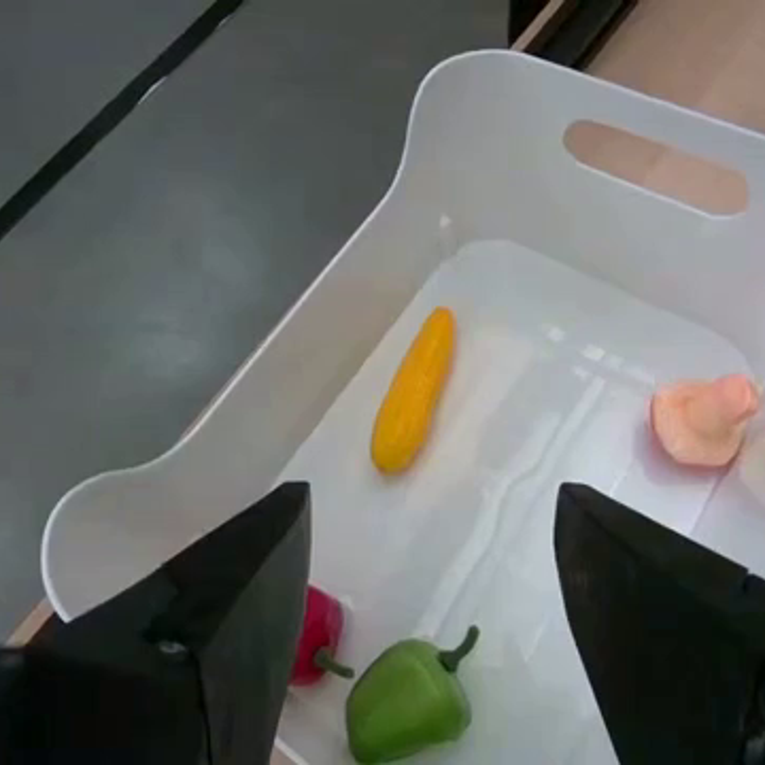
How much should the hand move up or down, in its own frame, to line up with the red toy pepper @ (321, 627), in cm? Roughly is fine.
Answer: The up/down offset of the red toy pepper @ (321, 627) from the tool axis, in the tool frame, is 8 cm down.
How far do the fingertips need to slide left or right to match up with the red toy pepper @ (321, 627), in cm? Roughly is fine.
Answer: 3 cm left to line up with the red toy pepper @ (321, 627).
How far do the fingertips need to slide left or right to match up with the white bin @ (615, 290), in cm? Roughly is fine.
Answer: 8 cm right to line up with the white bin @ (615, 290).
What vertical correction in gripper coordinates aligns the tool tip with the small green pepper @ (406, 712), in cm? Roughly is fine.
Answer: For the arm to point straight at the small green pepper @ (406, 712), its up/down shift in the gripper frame is 9 cm down.
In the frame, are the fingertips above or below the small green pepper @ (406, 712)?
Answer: The fingertips appear above the small green pepper @ (406, 712) in the frame.
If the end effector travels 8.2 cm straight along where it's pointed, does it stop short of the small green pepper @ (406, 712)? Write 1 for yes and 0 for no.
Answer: 0
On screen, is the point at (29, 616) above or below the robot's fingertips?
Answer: The point at (29, 616) appears below the robot's fingertips in the image.
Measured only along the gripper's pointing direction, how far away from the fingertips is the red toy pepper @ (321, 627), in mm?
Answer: Roughly 70 mm.
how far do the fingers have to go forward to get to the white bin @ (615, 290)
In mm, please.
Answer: 156 mm from the fingertips.
